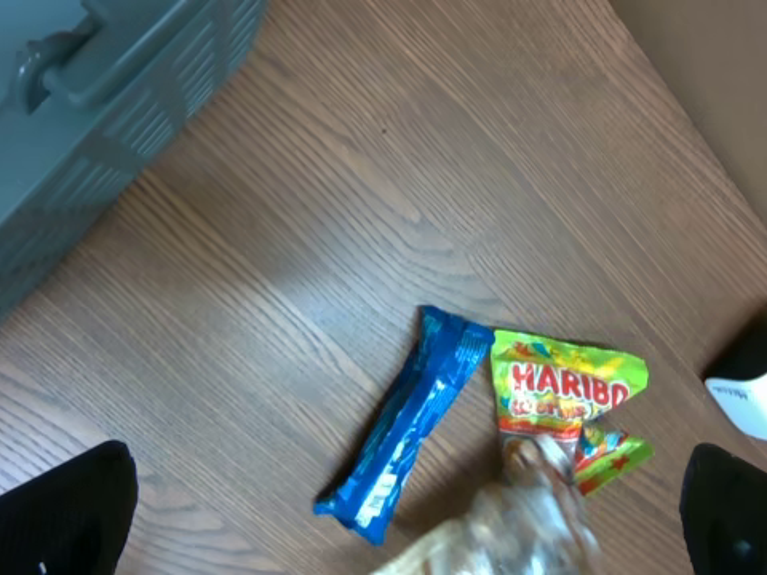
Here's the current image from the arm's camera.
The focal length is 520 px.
Find the distance between the blue packet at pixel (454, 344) and the camera.
=> 0.390 m
How far must the arm move sideways so the gripper is aligned with the blue packet?
=> 0.040 m to the right
